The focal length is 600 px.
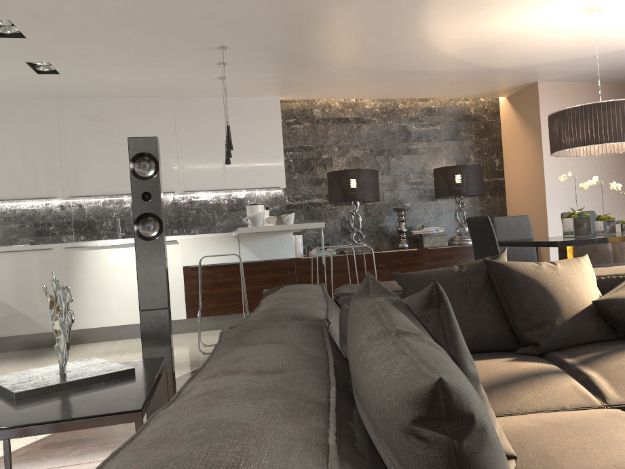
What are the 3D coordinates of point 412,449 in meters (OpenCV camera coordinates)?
(0.12, 0.27, 0.73)

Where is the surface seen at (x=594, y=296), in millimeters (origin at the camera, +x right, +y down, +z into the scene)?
(1065, 237, 2171)

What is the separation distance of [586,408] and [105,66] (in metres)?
5.01

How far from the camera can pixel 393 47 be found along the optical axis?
5.15 metres

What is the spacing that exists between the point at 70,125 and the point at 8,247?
4.54 ft

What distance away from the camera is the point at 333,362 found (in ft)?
3.61

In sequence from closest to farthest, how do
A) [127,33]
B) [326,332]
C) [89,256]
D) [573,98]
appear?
1. [326,332]
2. [127,33]
3. [89,256]
4. [573,98]

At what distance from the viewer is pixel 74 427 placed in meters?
1.26

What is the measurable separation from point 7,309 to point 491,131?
579 cm

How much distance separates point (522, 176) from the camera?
7.10 metres

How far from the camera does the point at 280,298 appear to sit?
6.92 ft

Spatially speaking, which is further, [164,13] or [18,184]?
[18,184]

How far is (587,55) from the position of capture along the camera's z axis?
5.66m

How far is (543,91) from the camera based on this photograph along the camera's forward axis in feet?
21.7

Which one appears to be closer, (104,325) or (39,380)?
(39,380)

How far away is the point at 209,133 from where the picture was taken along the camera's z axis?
665 cm

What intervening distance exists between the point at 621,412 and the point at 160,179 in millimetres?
1581

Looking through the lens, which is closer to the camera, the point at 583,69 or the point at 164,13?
the point at 164,13

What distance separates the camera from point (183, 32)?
15.1 feet

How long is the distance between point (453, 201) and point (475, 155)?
67 cm

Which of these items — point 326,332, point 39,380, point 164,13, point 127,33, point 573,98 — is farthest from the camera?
point 573,98

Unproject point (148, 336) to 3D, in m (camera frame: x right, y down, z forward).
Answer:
(-0.54, 0.34, 2.06)

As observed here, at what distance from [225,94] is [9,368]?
11.0ft
